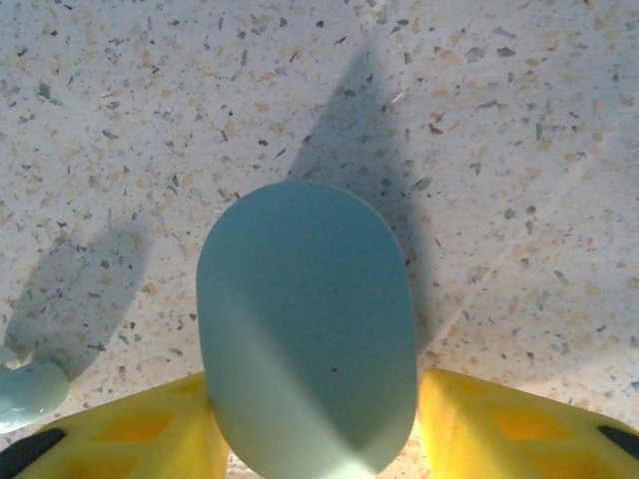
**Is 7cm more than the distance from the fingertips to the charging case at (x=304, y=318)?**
Yes.

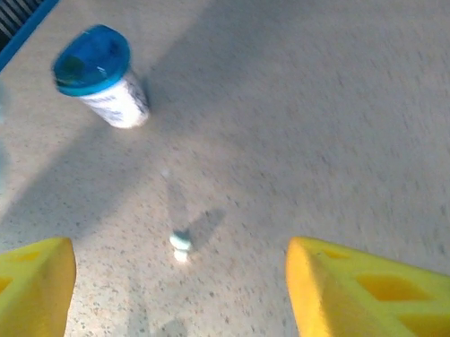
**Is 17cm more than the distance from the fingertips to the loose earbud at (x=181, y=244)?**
No.

